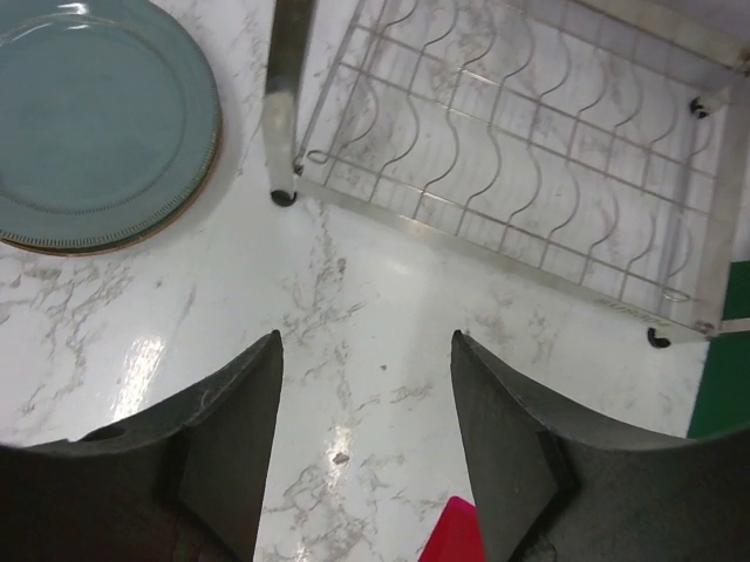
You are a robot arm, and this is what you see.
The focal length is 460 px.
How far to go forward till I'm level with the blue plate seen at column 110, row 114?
About 28 cm.
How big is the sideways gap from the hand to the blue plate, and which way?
Left by 22 cm.
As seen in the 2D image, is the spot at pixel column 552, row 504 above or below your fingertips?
Below.
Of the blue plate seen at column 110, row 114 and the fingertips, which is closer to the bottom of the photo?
The fingertips.
